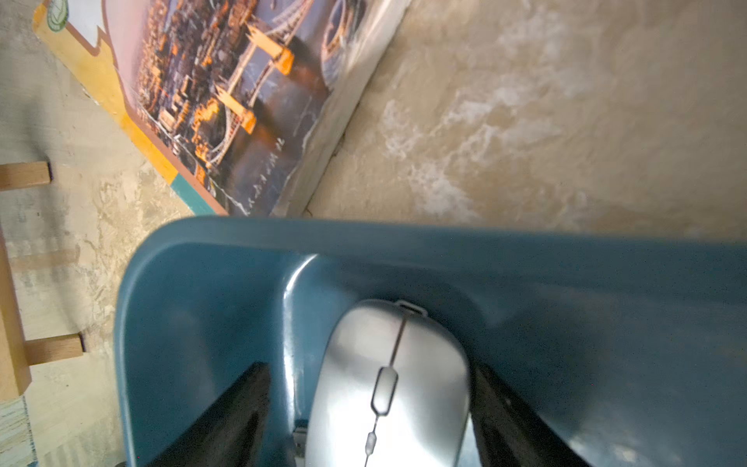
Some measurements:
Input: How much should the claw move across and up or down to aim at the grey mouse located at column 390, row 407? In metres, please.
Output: right by 0.007m, down by 0.005m
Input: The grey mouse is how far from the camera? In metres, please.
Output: 0.092m
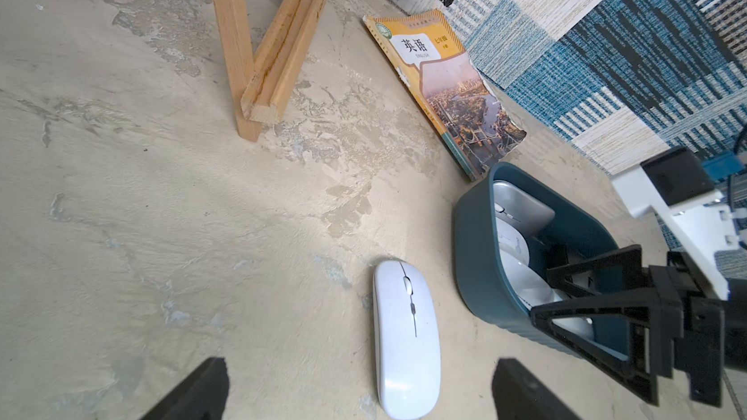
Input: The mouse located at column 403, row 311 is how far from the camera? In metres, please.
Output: 0.232m
